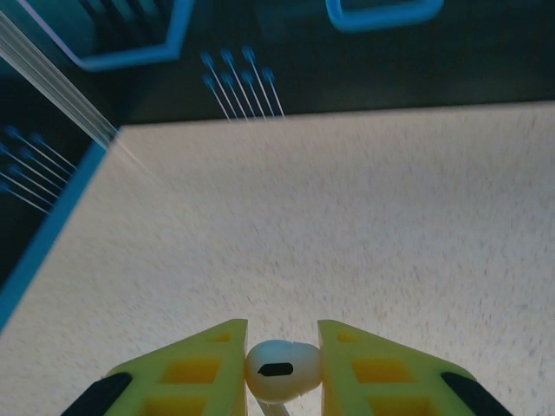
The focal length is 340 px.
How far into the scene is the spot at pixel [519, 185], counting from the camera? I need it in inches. 15.9 inches
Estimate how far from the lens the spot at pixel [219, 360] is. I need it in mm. 69 millimetres
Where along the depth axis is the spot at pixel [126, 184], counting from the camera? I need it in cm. 63.2 centimetres
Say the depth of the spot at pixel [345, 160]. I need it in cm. 50.3 centimetres
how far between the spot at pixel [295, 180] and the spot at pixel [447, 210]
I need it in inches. 8.4 inches
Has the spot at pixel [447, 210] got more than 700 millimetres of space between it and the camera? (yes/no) no
